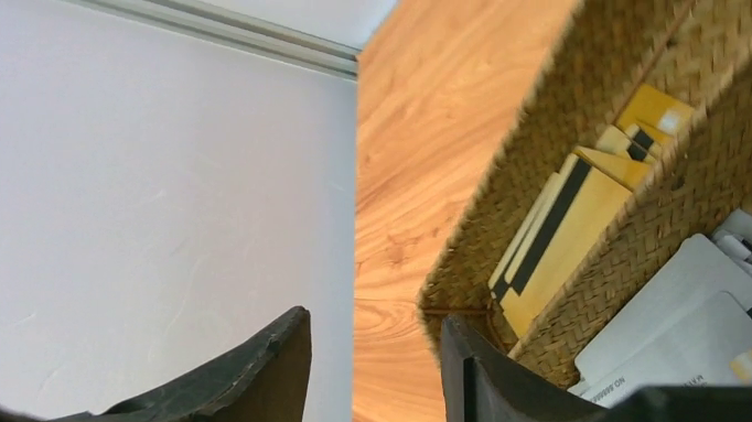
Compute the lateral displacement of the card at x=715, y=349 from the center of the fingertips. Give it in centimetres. I'd say 12.9 cm to the right.
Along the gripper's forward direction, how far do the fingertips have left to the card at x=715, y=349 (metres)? Roughly 0.008 m.
